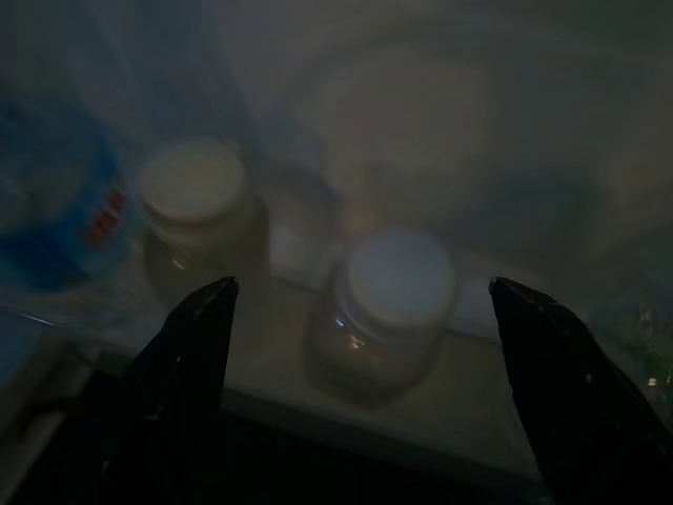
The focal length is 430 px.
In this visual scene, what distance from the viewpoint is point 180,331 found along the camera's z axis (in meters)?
0.08

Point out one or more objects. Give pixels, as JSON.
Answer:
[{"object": "blue-labelled water bottle", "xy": [62, 205]}, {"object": "small white-lidded jar", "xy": [391, 301]}]

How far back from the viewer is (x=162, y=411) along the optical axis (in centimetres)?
6.6

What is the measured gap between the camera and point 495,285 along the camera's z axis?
108mm

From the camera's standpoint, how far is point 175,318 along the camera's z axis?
0.279 feet

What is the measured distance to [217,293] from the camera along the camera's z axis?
0.10m

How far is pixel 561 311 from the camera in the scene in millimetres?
86

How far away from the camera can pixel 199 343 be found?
3.24 inches
